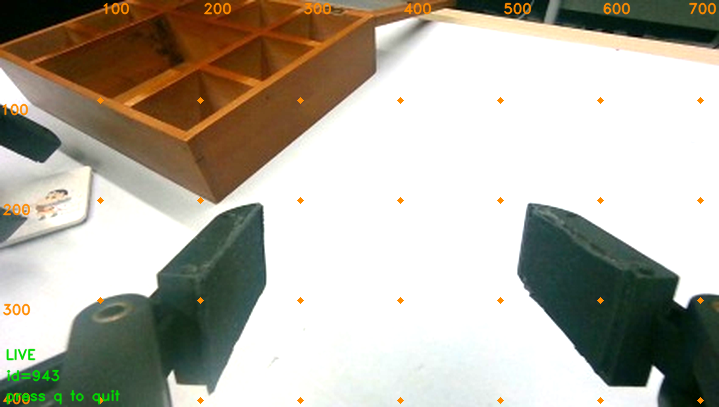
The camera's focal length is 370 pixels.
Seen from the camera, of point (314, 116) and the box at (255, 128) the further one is point (314, 116).
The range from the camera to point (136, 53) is 33.7 cm.
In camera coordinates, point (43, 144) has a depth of 24.9 cm.
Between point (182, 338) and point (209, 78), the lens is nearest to point (182, 338).
